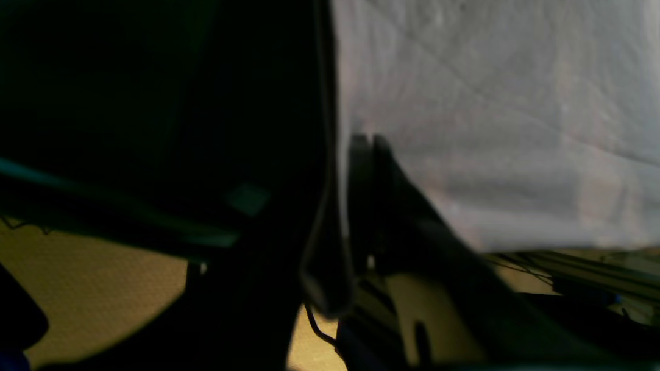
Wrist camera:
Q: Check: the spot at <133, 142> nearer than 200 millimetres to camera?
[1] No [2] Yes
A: 2
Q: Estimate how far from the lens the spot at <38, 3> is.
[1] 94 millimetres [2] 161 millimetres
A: 1
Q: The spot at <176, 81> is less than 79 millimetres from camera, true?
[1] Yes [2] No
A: 2
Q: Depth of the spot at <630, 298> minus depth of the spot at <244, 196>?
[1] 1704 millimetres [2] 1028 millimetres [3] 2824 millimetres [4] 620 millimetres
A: 4
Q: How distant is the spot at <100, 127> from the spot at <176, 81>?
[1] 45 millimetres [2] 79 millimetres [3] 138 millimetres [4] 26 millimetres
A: 4
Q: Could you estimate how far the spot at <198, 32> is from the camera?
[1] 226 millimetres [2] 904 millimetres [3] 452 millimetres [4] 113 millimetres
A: 4
